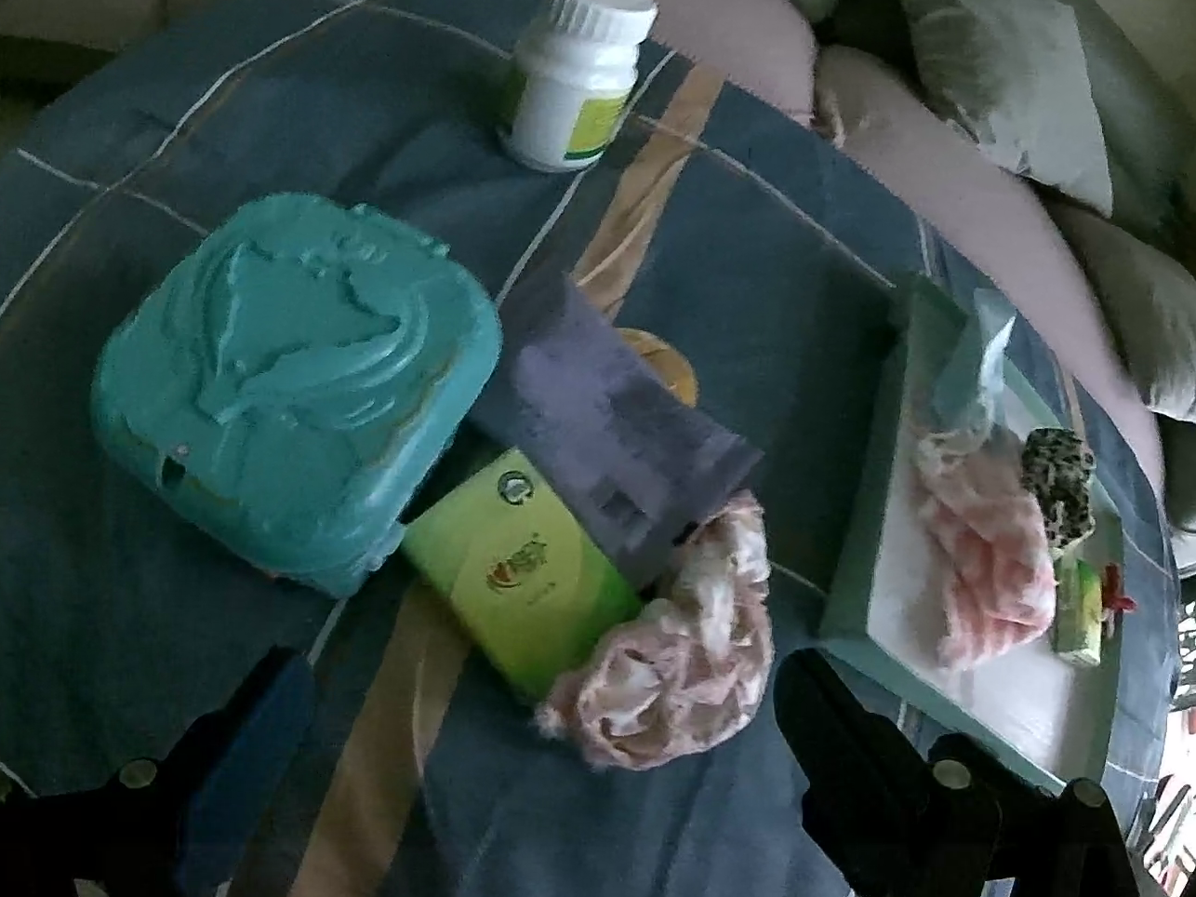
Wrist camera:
What's the depth to the white pill bottle seen at (576, 57) in mm? Roughly is fine. Just the number.
191
Please check if the green tissue pack seen at (503, 549)'s width goes beyond 30 millimetres. (Y/N)
Y.
I want to know how far the green tissue pack seen at (503, 549) is from the camera. Use mm. Roughly is fine. Just the number.
164
